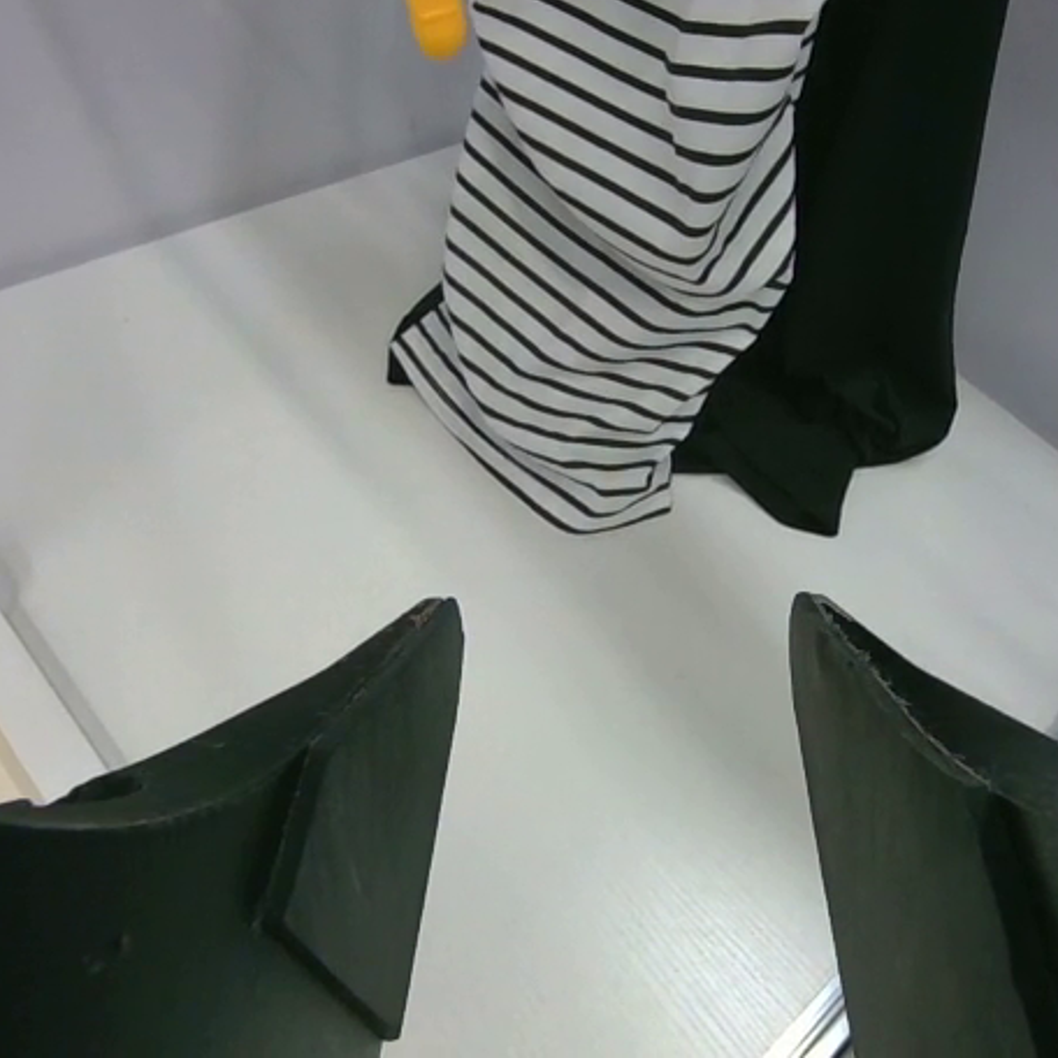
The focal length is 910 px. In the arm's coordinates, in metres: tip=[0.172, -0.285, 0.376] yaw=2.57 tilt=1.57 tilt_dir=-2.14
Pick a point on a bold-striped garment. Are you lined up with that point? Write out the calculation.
Bold-striped garment: at (622, 221)
Where the gripper would land, going straight down: (498, 1027)
Gap right in the image ≈ 0.020 m
Gap up in the image ≈ 0.329 m
Image right, in the arm's axes = (cos(yaw), sin(yaw)) = (cos(2.57), sin(2.57)) = (-0.841, 0.541)
Image up, in the arm's axes = (-sin(yaw), cos(yaw)) = (-0.541, -0.841)
Move = gap right × image right + gap up × image up = 0.020 × (-0.841, 0.541) + 0.329 × (-0.541, -0.841) = (-0.195, -0.266) m
New position = tip + move = (0.172, -0.285) + (-0.195, -0.266) = (-0.023, -0.551) m
Length of the move = √((-0.195)² + (-0.266)²) = 0.330 m
Lined up (within 0.02 m)? 0.330 ≥ 0.02, so no
